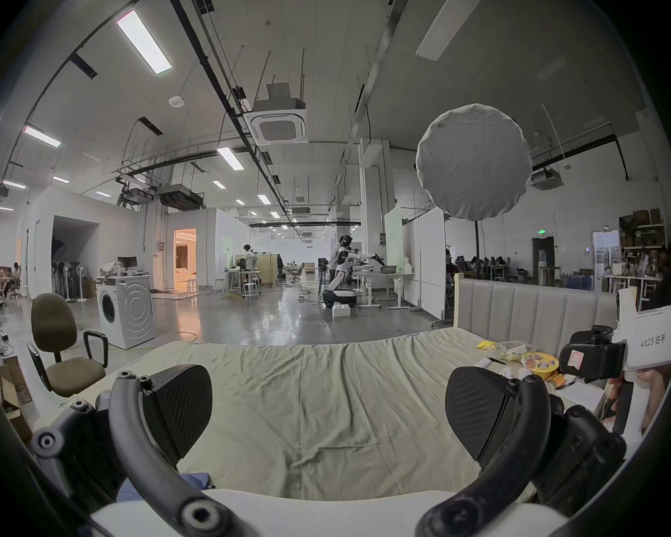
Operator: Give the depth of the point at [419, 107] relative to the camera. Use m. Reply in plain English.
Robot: As far as I can tell, the point at [419, 107] is 4.20 meters from the camera.
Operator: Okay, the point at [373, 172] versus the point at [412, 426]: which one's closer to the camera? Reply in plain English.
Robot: Comparing the point at [373, 172] with the point at [412, 426], the nearer to the camera is the point at [412, 426].
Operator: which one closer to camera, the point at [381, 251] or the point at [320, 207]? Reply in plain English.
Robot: Between the point at [381, 251] and the point at [320, 207], the one that comes first in depth is the point at [381, 251].
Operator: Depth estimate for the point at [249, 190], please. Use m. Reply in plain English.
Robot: The depth of the point at [249, 190] is 7.44 meters.
